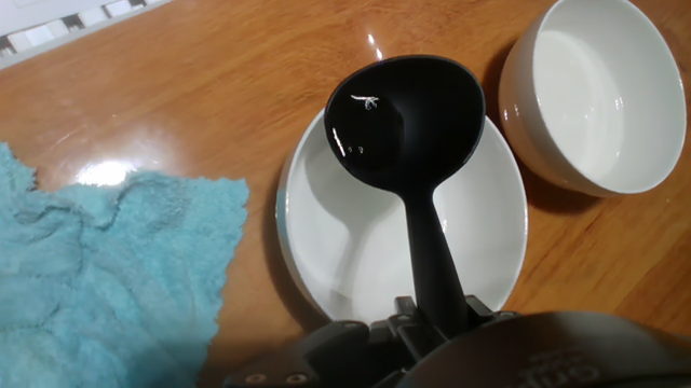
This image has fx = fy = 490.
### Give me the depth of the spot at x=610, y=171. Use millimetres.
471 millimetres.

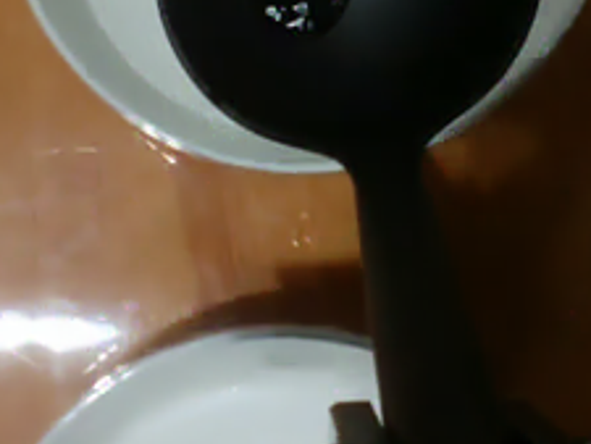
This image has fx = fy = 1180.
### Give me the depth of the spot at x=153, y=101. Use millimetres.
367 millimetres.

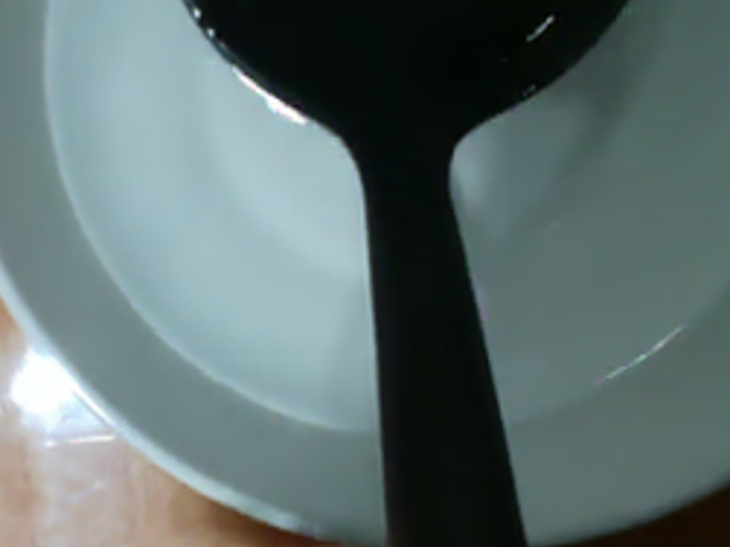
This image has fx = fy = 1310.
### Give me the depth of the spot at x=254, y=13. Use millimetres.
234 millimetres.

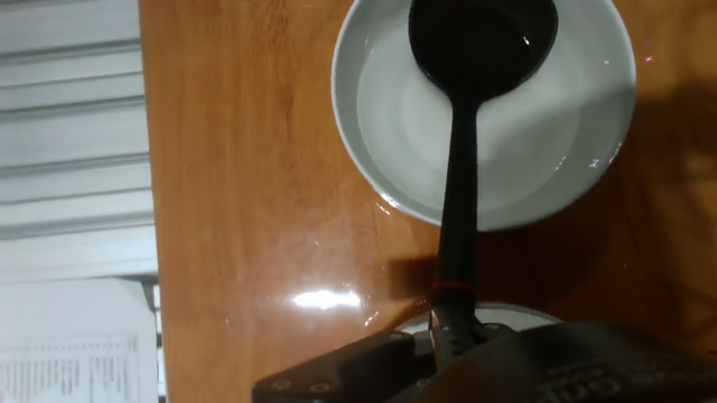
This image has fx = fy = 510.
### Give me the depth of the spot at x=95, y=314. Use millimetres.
378 millimetres.

